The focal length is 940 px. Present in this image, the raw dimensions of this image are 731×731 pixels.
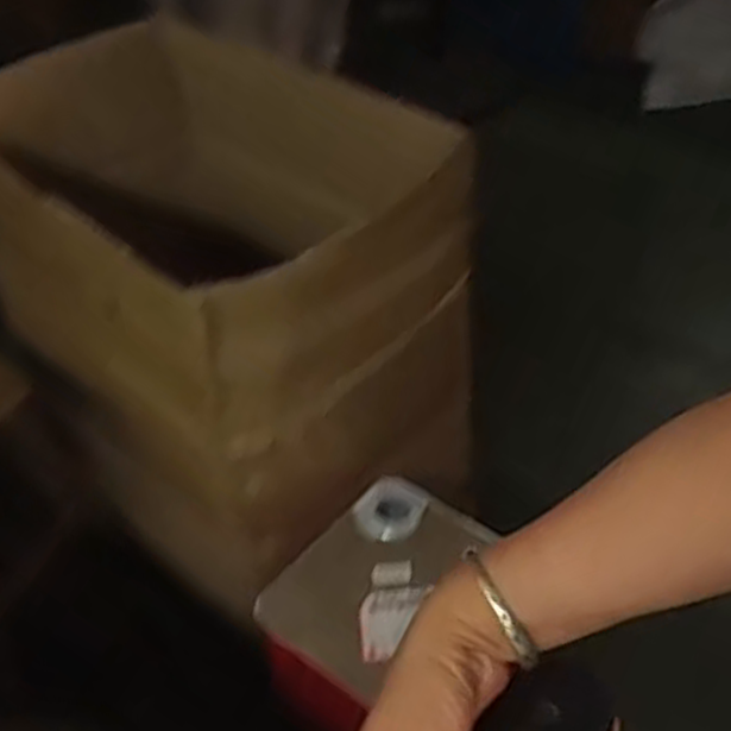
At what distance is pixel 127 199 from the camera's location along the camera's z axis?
4.987 feet

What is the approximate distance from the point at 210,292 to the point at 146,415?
11.66 inches

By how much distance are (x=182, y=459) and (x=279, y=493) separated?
124mm

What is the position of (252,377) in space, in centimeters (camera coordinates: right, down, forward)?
(-11.1, 1.2, 92.3)

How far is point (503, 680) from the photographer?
489 millimetres

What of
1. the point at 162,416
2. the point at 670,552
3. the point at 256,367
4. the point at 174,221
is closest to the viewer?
the point at 670,552

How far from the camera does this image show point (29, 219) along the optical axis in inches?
39.17

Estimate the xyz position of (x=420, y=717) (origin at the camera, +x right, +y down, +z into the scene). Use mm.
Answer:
(27, 171, 461)

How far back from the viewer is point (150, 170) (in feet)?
4.82

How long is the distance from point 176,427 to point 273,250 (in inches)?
21.23

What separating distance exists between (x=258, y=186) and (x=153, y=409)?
1.519 ft

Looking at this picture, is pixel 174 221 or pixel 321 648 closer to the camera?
pixel 321 648

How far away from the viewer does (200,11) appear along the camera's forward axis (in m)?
1.54

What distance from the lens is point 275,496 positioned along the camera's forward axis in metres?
1.04

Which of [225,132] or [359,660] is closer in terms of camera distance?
[359,660]

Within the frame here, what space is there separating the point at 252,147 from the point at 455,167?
0.39m

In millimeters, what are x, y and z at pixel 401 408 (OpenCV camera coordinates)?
(48, 57, 1264)

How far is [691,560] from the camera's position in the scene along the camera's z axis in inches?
16.78

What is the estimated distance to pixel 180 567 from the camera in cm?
131.8

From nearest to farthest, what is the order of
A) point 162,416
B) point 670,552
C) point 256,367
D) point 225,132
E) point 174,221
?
point 670,552
point 256,367
point 162,416
point 225,132
point 174,221

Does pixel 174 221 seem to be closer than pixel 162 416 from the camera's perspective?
No

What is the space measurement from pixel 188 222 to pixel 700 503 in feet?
4.04

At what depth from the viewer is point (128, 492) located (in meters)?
1.25
